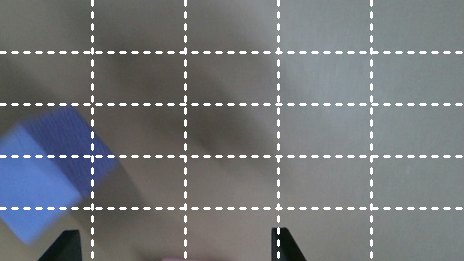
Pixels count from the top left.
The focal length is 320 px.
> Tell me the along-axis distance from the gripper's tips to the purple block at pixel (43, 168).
38 mm.
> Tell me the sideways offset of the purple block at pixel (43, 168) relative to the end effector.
85 mm left.
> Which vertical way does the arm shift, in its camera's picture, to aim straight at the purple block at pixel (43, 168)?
Up.
